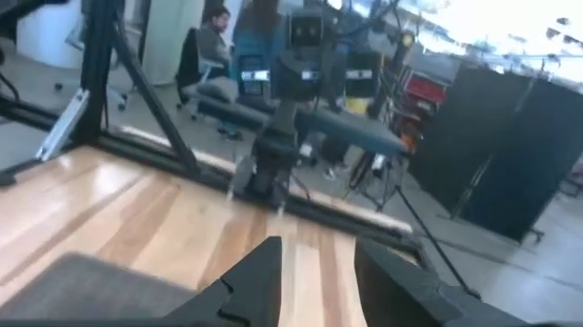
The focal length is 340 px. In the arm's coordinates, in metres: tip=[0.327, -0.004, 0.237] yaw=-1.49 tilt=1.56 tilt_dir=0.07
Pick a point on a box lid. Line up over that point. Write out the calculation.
Box lid: at (86, 289)
Where the gripper would land: below the image
Offset right in the image ≈ -0.119 m
Offset up in the image ≈ 0.147 m
Image right, in the arm's axes = (cos(yaw), sin(yaw)) = (cos(-1.49), sin(-1.49)) = (0.081, -0.997)
Image up, in the arm's axes = (-sin(yaw), cos(yaw)) = (0.997, 0.081)
Move = offset right · image right + offset up · image up = -0.119 · (0.081, -0.997) + 0.147 · (0.997, 0.081) = (0.137, 0.131) m
Target = tip + move = (0.327, -0.004) + (0.137, 0.131) = (0.464, 0.127) m
Distance to move = √(0.137² + 0.131²) = 0.190 m
Already lined up (within 0.02 m)? 0.190 ≥ 0.02, so no
